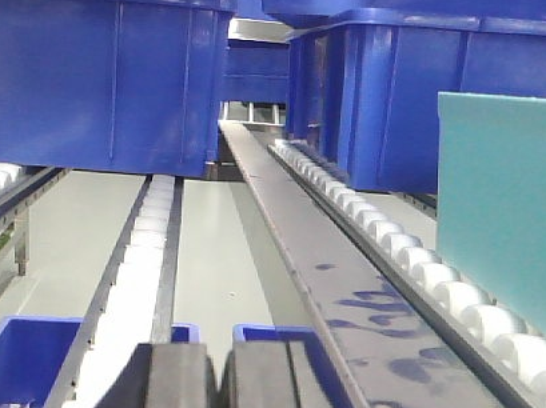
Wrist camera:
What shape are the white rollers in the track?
Short and rounded, like small wheels
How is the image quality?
Bright but slightly soft and grainy
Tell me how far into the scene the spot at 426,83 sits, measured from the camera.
64.4 cm
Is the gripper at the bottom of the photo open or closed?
Closed, or very nearly closed
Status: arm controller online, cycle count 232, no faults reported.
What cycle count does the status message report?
The status message reports a cycle count of 232.
